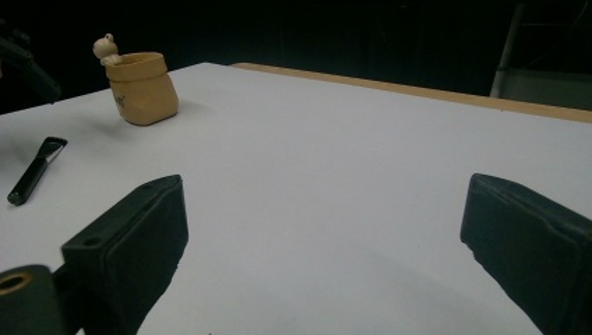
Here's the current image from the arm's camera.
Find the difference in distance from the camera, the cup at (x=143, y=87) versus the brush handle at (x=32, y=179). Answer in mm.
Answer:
90
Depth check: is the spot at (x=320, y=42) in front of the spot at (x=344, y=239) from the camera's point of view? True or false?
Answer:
false
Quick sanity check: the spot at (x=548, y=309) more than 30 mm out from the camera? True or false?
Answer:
true
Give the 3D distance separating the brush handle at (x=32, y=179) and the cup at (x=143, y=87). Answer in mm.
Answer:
153
